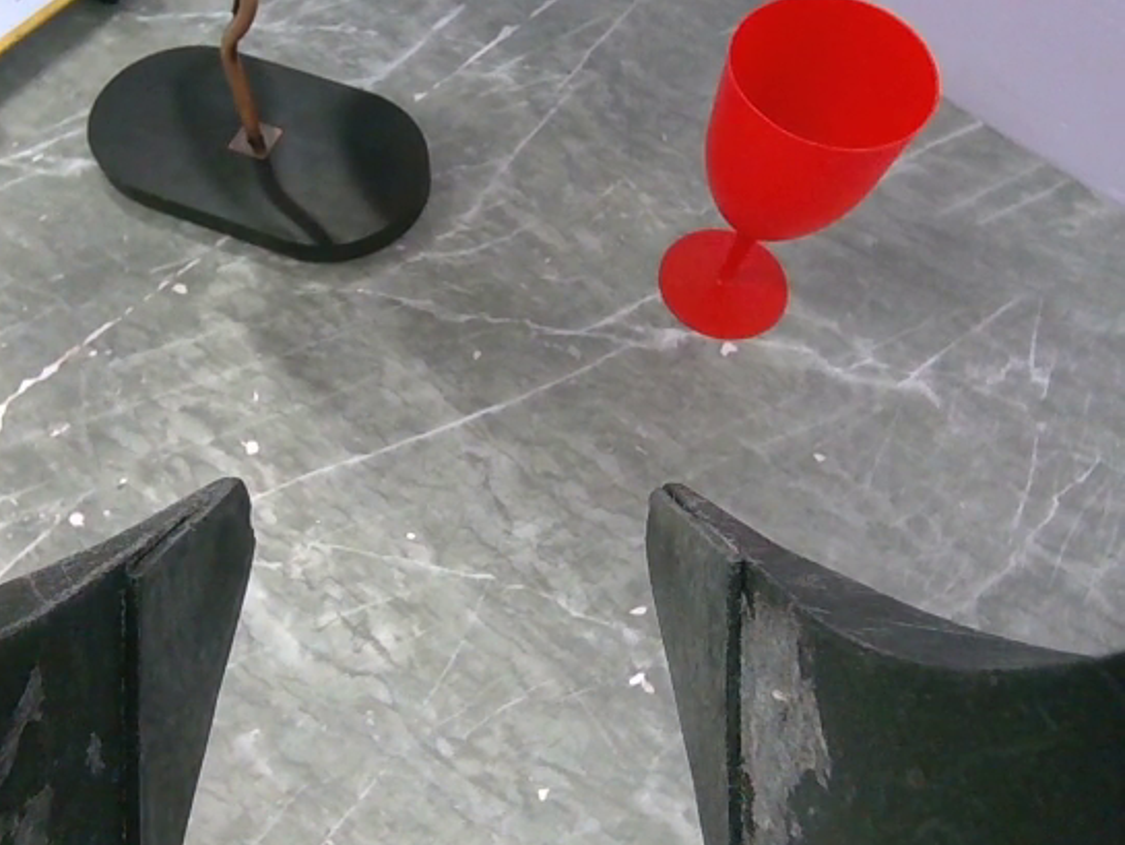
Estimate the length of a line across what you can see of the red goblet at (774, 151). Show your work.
True span ≈ 18.1 cm
Endpoints: (664, 299), (881, 9)
Span in pixels = √((881 - 664)² + (299 - 9)²) = 362 px
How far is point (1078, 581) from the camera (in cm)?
40.2
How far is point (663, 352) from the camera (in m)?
0.46
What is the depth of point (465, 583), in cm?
40.0
